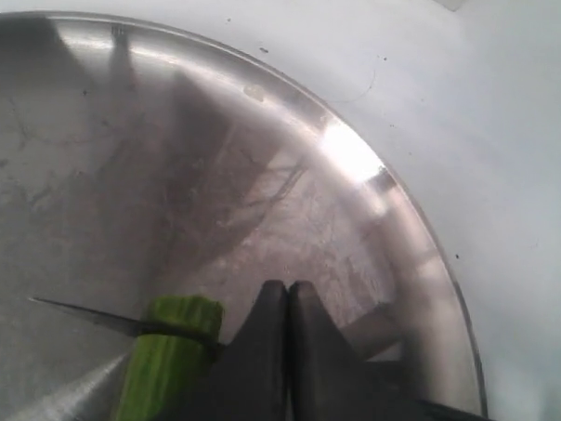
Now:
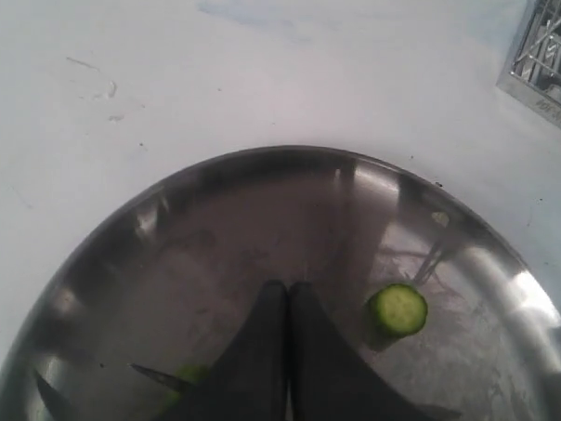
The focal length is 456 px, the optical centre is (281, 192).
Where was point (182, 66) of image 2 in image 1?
out of view
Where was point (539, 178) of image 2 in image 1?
[380, 37]
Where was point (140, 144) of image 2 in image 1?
out of view
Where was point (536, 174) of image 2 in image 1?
[377, 32]
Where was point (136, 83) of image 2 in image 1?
out of view
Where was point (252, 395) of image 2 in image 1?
on the gripper
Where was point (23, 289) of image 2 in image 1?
out of view
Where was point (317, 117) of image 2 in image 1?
out of view
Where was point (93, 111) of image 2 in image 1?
out of view
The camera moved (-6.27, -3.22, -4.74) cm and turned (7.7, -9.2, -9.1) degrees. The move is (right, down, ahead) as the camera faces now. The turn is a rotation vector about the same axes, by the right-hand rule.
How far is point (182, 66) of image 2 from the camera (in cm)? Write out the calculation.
Match in image 1: out of view, so can't triangulate
Depth ≈ 26.7 cm
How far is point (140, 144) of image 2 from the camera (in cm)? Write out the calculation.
Match in image 1: out of view, so can't triangulate
Depth ≈ 23.2 cm
